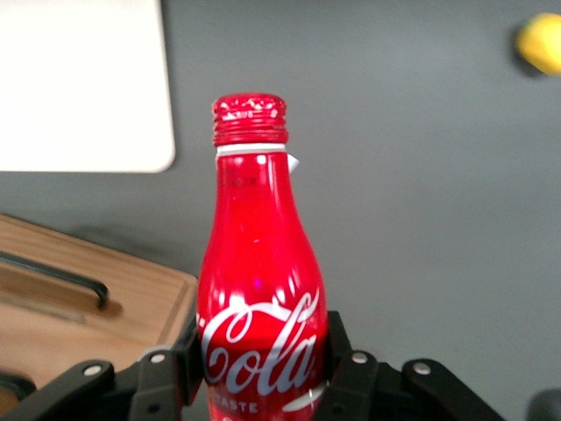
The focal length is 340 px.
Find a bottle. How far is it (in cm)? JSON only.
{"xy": [261, 307], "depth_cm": 11.1}
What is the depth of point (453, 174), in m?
0.50
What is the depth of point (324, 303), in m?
0.13
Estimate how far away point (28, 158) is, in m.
0.46
